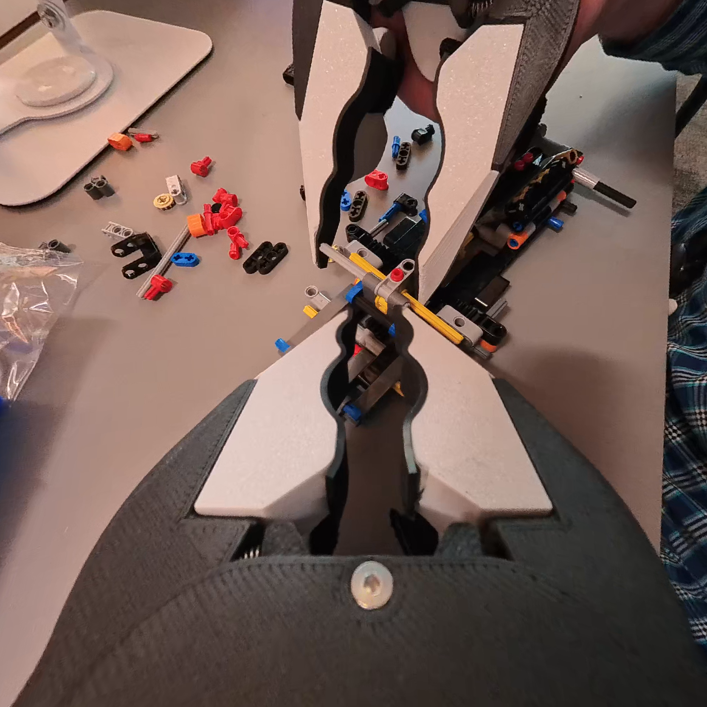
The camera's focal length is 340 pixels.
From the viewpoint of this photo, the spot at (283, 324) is 19.3 cm away.
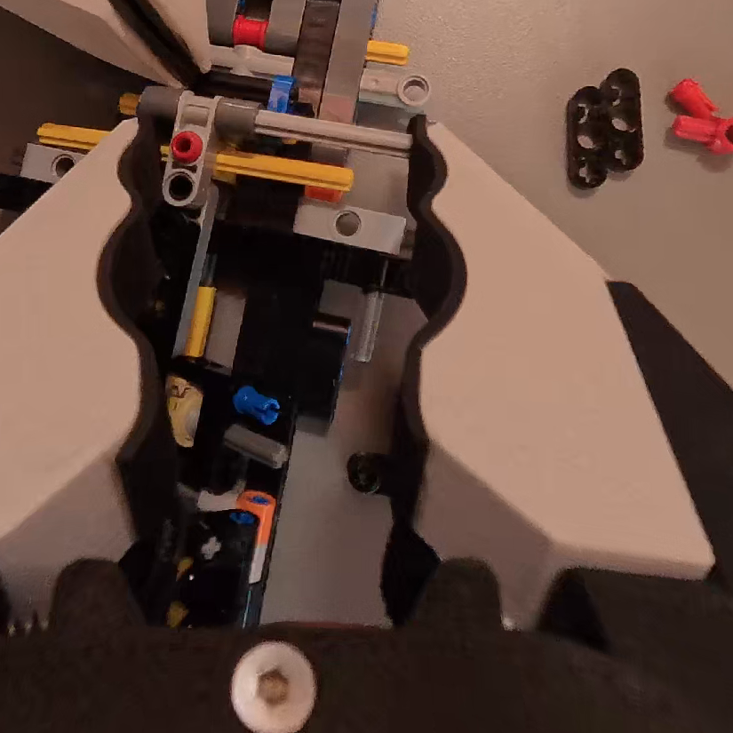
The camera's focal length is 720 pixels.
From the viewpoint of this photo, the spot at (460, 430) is 7.8 cm away.
